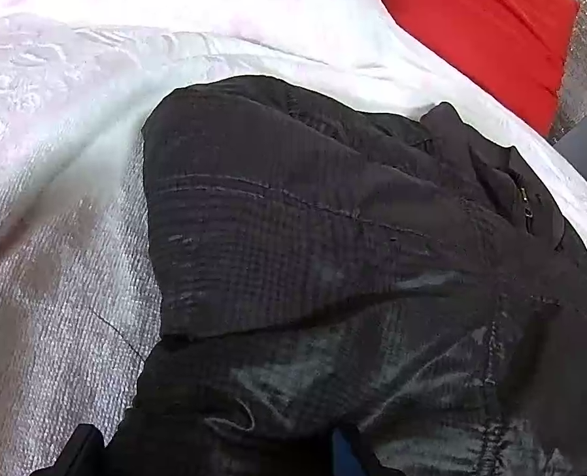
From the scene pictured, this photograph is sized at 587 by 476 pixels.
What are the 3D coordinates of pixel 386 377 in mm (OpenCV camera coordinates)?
(34, 47, 131)

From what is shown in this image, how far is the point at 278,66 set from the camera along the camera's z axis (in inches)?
15.12

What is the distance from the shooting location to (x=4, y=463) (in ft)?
0.352

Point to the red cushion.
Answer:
[476, 2]

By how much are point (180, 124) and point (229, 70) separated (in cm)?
18.7

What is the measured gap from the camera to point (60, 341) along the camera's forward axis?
0.149 m

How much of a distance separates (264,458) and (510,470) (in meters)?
0.109

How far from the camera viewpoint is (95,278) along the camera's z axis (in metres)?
0.173

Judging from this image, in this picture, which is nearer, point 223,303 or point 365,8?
point 223,303

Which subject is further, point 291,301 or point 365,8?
point 365,8

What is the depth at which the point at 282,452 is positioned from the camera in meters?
0.111

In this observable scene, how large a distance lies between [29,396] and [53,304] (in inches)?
1.75

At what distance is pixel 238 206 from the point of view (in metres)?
0.157

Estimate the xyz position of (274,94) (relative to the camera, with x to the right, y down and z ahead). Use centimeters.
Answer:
(-0.9, -9.2, 24.5)

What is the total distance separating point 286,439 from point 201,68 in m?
0.311

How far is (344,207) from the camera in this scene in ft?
0.570

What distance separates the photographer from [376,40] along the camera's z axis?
0.501 metres

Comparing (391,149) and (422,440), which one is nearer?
(422,440)
